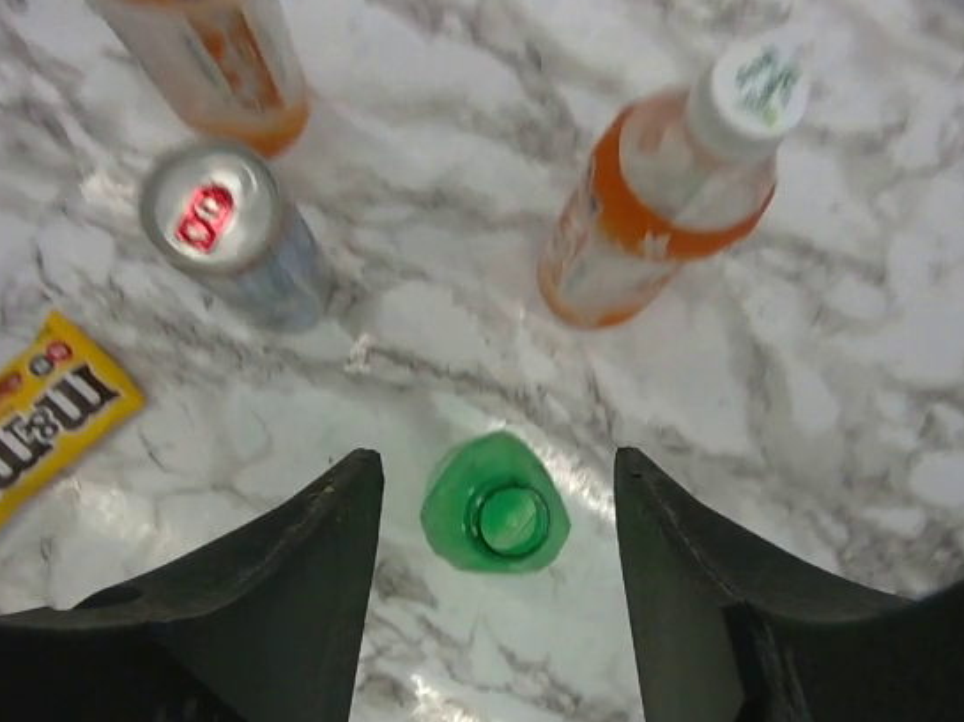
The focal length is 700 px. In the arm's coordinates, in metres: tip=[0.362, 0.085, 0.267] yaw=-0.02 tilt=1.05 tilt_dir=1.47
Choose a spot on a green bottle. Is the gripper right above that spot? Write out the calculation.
Green bottle: pixel (494, 514)
Where the gripper would land: (466, 477)
Offset right in the image ≈ 0.008 m
Offset up in the image ≈ -0.014 m
Image right, in the arm's axes = (cos(yaw), sin(yaw)) = (cos(-0.02), sin(-0.02)) = (1.000, -0.020)
Image up, in the arm's axes = (-sin(yaw), cos(yaw)) = (0.020, 1.000)
Move = offset right * image right + offset up * image up = 0.008 * (1.000, -0.020) + (-0.014) * (0.020, 1.000) = (0.008, -0.014) m
Goal = tip + move = (0.362, 0.085) + (0.008, -0.014) = (0.370, 0.071) m
Distance to move = sqrt(0.008^2 + (-0.014)^2) = 0.016 m
Lined up (within 0.02 m)? 0.016 < 0.02, so yes
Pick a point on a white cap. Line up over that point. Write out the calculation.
White cap: pixel (745, 103)
Where the gripper would land: (466, 477)
Offset right in the image ≈ 0.069 m
Offset up in the image ≈ 0.096 m
Image right, in the arm's axes = (cos(yaw), sin(yaw)) = (cos(-0.02), sin(-0.02)) = (1.000, -0.020)
Image up, in the arm's axes = (-sin(yaw), cos(yaw)) = (0.020, 1.000)
Move = offset right * image right + offset up * image up = 0.069 * (1.000, -0.020) + 0.096 * (0.020, 1.000) = (0.071, 0.095) m
Goal = tip + move = (0.362, 0.085) + (0.071, 0.095) = (0.433, 0.180) m
Distance to move = sqrt(0.071^2 + 0.095^2) = 0.119 m
Lined up to begin with (within 0.02 m)? 0.119 >= 0.02, so no
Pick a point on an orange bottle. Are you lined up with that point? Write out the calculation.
Orange bottle: pixel (680, 183)
Where the gripper would land: (466, 477)
Offset right in the image ≈ 0.063 m
Offset up in the image ≈ 0.089 m
Image right, in the arm's axes = (cos(yaw), sin(yaw)) = (cos(-0.02), sin(-0.02)) = (1.000, -0.020)
Image up, in the arm's axes = (-sin(yaw), cos(yaw)) = (0.020, 1.000)
Move = offset right * image right + offset up * image up = 0.063 * (1.000, -0.020) + 0.089 * (0.020, 1.000) = (0.065, 0.088) m
Goal = tip + move = (0.362, 0.085) + (0.065, 0.088) = (0.427, 0.173) m
Distance to move = sqrt(0.065^2 + 0.088^2) = 0.109 m
Lined up (within 0.02 m)? 0.109 >= 0.02, so no
